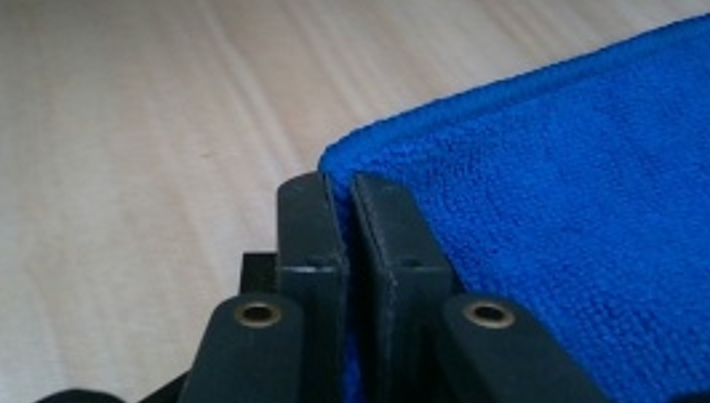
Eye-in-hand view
Operator: Work out how far the surface at (647, 374) is from the camera's viewpoint. Measure in mm. A rough figure will do.
Robot: The depth at the surface at (647, 374) is 96 millimetres.
Operator: Under 340 millimetres from the camera, the surface at (599, 30)?
Robot: Yes
Operator: What's the camera depth reading for the surface at (588, 340)? Measure in mm. A rough figure will do.
Robot: The surface at (588, 340) has a depth from the camera of 99 millimetres.
Operator: need distance the surface at (375, 398) to the surface at (599, 30)
Measure in mm. A rough figure will do.
Robot: The Euclidean distance from the surface at (375, 398) to the surface at (599, 30) measures 127 millimetres.
Operator: From the camera, how far is the surface at (89, 65)? Measure in mm. A rough figure will do.
Robot: The surface at (89, 65) lies at roughly 153 millimetres from the camera.
